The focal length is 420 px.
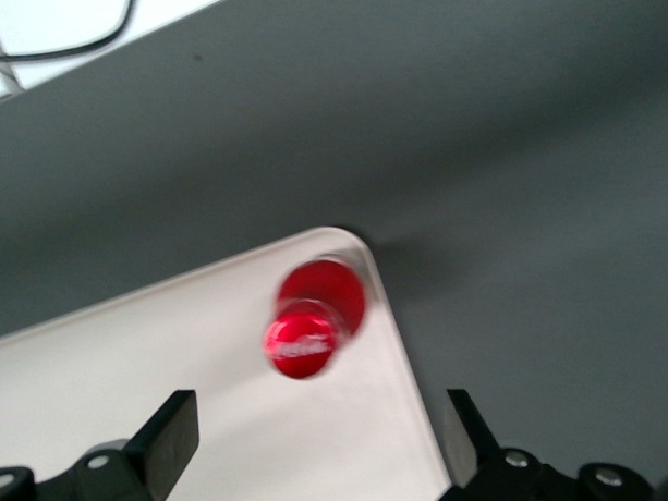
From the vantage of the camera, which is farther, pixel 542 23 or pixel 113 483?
pixel 542 23

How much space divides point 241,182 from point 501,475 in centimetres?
28.3

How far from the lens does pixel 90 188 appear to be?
0.331m

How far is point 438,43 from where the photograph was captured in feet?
1.053

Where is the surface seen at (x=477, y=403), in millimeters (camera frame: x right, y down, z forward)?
(116, 124, 334)

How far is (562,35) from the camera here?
31.9 centimetres

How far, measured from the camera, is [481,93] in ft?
1.056

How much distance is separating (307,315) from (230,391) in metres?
0.187

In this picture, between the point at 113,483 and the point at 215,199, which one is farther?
the point at 215,199

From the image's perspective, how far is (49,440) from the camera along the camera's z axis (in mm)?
340

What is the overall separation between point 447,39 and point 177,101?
0.214 meters

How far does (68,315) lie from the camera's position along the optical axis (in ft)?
1.102

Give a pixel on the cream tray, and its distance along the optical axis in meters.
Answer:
(121,374), 0.337 meters

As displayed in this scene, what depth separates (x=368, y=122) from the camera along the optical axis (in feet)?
1.066

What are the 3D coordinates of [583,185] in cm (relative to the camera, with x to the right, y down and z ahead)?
(19.6, -5.1, 32.4)

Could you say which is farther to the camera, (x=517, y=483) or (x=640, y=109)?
(x=640, y=109)

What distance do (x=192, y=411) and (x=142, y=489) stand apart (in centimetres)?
6.0

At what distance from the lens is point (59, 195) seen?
33.2cm
